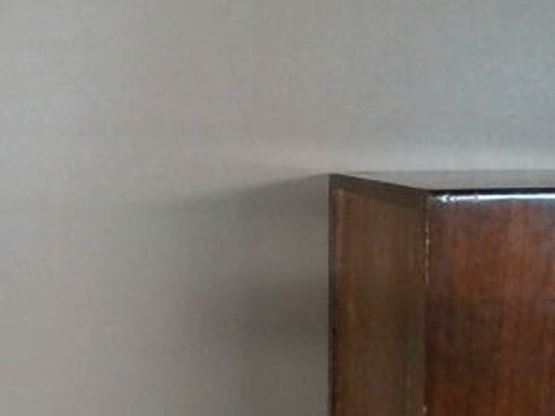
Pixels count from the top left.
Input: Find the distance between the spot at column 86, row 62 and the camera. Tell me briefly.
Output: I'd estimate 545 mm.
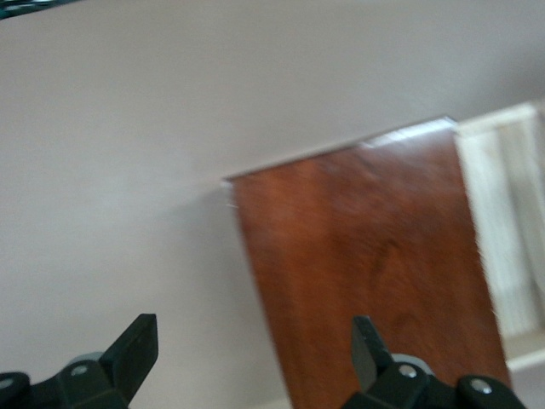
Input: Find the distance between the spot at column 396, row 342 and the camera. Tell me briefly.
Output: I'd estimate 380 mm.
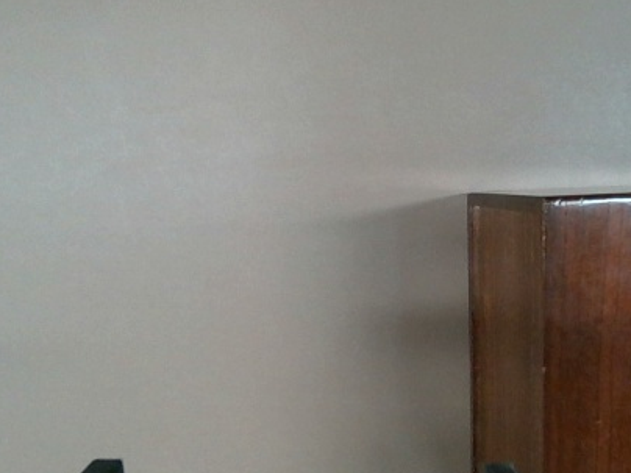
Input: Find the distance between the spot at column 5, row 459 and the camera. Tell me briefly.
Output: I'd estimate 621 mm.
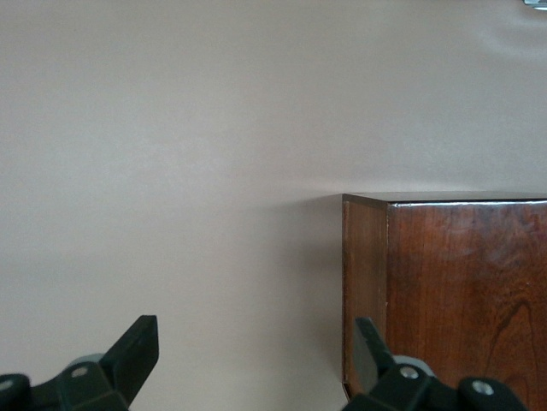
Input: Find the distance between the spot at column 534, row 343 and the camera. Tell me briefly.
Output: I'd estimate 377 mm.
